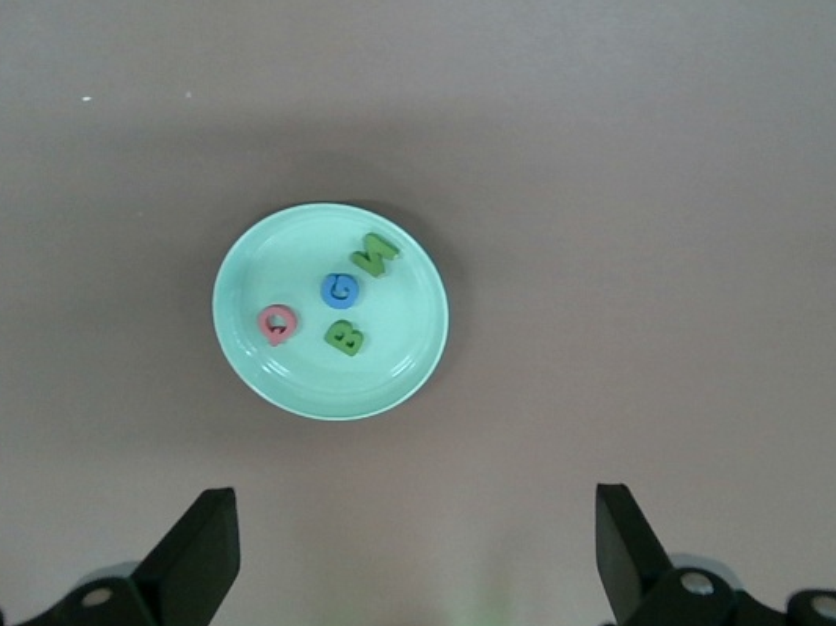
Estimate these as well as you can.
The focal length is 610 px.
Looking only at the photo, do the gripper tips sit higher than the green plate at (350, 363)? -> No.
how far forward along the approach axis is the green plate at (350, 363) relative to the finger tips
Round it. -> Approximately 0.38 m.
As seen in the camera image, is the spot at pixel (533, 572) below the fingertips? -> Yes.
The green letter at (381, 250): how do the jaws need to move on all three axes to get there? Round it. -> 0.05 m left, 0.04 m up and 0.36 m forward.
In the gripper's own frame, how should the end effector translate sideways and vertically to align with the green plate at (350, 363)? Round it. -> 0.08 m left and 0.06 m down.
